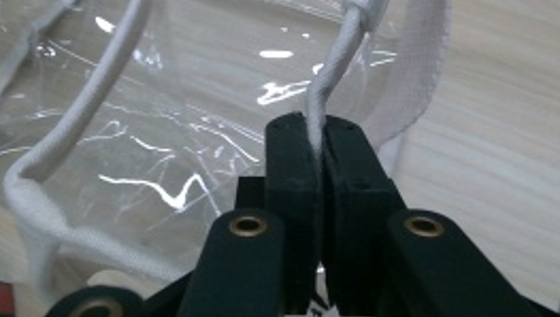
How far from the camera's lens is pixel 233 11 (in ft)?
1.02

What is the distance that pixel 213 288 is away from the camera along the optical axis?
60 mm

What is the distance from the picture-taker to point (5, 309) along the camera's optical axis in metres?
0.23

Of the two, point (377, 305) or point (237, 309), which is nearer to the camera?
point (237, 309)

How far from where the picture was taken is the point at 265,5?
1.023ft

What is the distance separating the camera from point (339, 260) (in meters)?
0.08

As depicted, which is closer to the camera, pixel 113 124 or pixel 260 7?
pixel 113 124

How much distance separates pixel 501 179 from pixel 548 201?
0.03m

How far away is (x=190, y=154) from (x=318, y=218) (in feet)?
0.66

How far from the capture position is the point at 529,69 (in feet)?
0.95

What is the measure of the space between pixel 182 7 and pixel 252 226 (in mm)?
273

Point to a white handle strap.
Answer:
[143, 1]

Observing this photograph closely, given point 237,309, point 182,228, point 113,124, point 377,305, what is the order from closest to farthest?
point 237,309 → point 377,305 → point 182,228 → point 113,124

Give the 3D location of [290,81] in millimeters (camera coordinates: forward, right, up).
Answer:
(288, 6, 48)

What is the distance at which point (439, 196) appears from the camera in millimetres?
260

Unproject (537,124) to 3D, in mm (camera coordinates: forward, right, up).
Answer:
(274, 152, 20)

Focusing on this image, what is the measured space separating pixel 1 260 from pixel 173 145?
0.366 feet

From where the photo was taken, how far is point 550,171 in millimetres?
264
